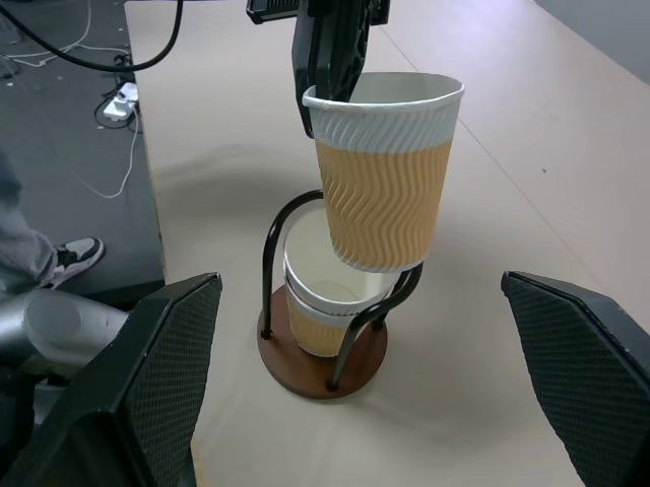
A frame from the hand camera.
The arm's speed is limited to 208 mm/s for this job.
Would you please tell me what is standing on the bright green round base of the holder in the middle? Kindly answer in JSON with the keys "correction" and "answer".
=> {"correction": "The round base is brown, not bright green.", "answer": "Paper cups are standing on it."}
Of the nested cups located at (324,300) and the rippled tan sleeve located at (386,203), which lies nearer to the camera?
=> The rippled tan sleeve.
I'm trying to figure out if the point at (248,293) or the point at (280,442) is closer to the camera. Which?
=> The point at (280,442).
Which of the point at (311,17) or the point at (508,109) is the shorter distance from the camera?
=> The point at (311,17).
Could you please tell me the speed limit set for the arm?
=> 208 mm/s
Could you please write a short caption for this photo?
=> A black gripper holds a paper cup above a holder with more cups on a pale table.
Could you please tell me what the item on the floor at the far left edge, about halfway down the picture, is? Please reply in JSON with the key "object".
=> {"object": "shoe"}
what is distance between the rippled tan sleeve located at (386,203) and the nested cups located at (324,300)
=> 2.9 inches.
